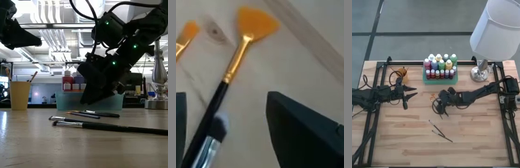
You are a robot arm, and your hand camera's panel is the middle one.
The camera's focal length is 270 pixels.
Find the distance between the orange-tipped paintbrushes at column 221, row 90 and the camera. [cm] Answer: 13.8 centimetres.
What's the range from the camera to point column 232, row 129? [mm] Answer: 133 millimetres.
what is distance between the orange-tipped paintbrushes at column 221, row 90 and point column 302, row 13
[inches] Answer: 2.6 inches.
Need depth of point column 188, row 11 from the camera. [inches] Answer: 6.0 inches.
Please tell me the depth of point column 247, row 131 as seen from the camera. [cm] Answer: 13.4 centimetres.
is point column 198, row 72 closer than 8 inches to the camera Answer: Yes.
